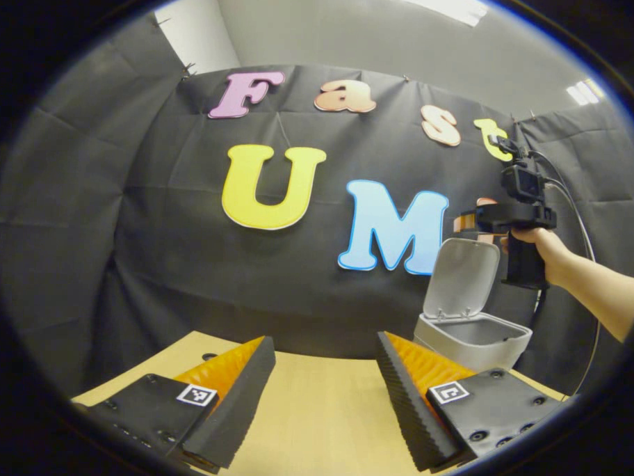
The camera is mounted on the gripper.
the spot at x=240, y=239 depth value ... 28.4 inches
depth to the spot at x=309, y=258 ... 28.6 inches
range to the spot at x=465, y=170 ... 31.0 inches
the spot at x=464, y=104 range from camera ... 33.4 inches
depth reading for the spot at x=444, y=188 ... 30.3 inches
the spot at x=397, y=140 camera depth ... 31.0 inches
